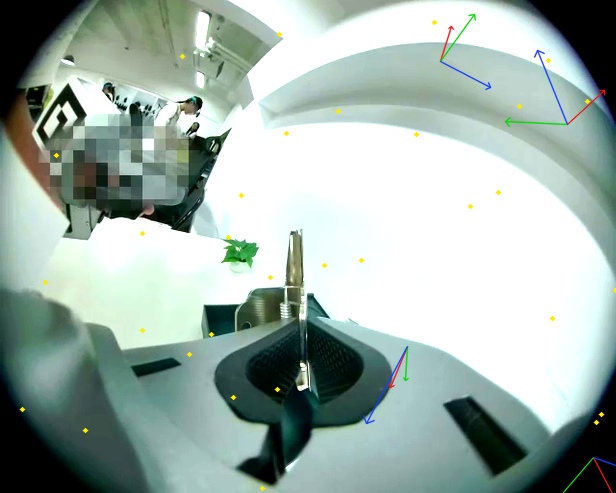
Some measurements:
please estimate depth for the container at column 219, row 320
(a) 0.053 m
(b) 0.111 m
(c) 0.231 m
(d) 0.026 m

c

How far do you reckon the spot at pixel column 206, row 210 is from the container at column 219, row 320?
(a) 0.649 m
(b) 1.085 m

b

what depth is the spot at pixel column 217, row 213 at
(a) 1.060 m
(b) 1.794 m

a

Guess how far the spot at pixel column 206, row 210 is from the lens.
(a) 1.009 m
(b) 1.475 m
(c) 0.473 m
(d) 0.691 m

a

